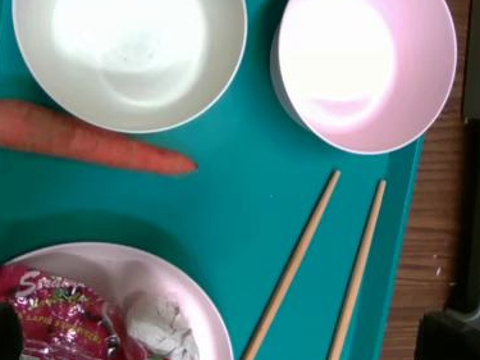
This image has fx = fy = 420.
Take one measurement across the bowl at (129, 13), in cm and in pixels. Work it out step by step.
Real size ~ 11.5 cm
Edges: (17, 40), (245, 40)
Size in pixels = 245 - 17 = 228 px
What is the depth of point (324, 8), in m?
0.279
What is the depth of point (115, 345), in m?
0.247
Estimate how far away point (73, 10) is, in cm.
23.6
